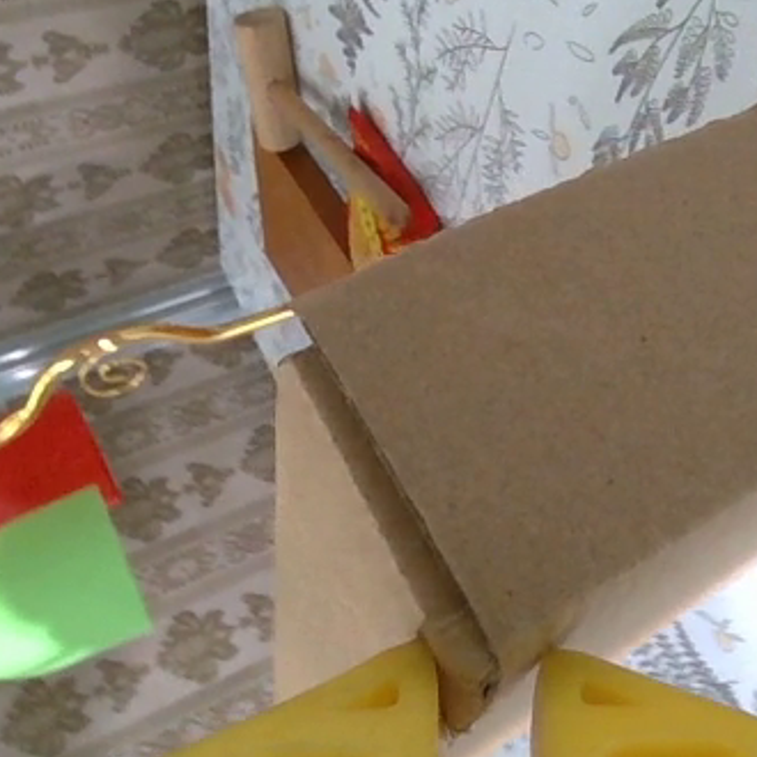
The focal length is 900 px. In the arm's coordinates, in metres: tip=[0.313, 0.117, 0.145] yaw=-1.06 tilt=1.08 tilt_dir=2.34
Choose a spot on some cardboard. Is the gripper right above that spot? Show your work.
Cardboard: at (570, 409)
Where the gripper would land: (649, 611)
Offset right in the picture ~ -0.010 m
Offset up in the picture ~ 0.026 m
Picture right, in the arm's axes = (cos(yaw), sin(yaw)) = (cos(-1.06), sin(-1.06)) = (0.489, -0.872)
Picture up, in the arm's axes = (-sin(yaw), cos(yaw)) = (0.872, 0.489)
Move = offset right * picture right + offset up * picture up = -0.010 * (0.489, -0.872) + 0.026 * (0.872, 0.489) = (0.018, 0.021) m
Goal = tip + move = (0.313, 0.117) + (0.018, 0.021) = (0.331, 0.138) m
Distance to move = sqrt(0.018**2 + 0.021**2) = 0.028 m
Lined up (within 0.02 m)? 0.028 >= 0.02, so no
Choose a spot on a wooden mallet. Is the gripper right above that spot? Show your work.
Wooden mallet: at (283, 118)
Where the gripper would land: (649, 611)
Offset right in the picture ~ -0.418 m
Offset up in the picture ~ -0.115 m (measured in the arm's xy plane; from this camera angle, the point appears above the landing spot)
Picture right, in the arm's axes = (cos(yaw), sin(yaw)) = (cos(-1.06), sin(-1.06)) = (0.489, -0.872)
Picture up, in the arm's axes = (-sin(yaw), cos(yaw)) = (0.872, 0.489)
Move = offset right * picture right + offset up * picture up = -0.418 * (0.489, -0.872) + (-0.115) * (0.872, 0.489) = (-0.305, 0.308) m
Goal = tip + move = (0.313, 0.117) + (-0.305, 0.308) = (0.008, 0.425) m
Distance to move = sqrt((-0.305)**2 + 0.308**2) = 0.433 m
Lined up (within 0.02 m)? 0.433 >= 0.02, so no
